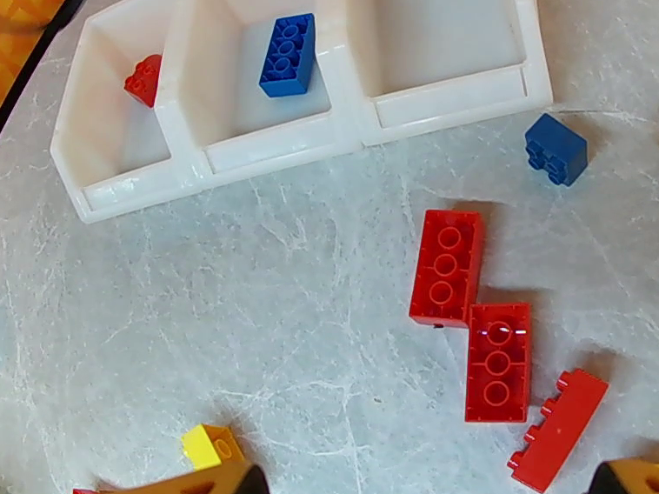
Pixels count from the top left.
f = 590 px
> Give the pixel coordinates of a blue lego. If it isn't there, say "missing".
(287, 56)
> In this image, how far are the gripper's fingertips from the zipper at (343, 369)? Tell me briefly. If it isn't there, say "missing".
missing
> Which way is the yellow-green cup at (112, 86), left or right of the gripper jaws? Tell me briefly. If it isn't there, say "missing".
missing
